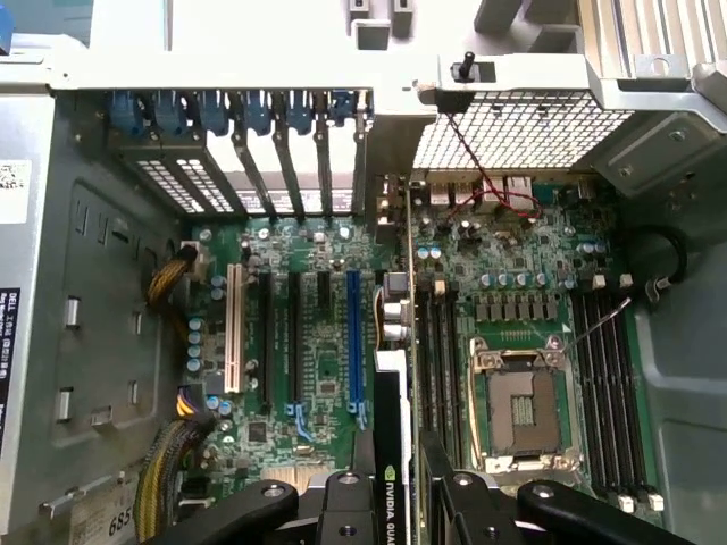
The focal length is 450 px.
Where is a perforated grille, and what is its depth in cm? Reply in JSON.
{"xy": [523, 136], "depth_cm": 26.2}
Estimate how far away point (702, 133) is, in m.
0.21
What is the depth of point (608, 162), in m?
0.28
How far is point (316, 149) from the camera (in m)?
0.23
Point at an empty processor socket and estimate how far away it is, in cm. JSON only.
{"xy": [521, 410], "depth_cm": 31.0}
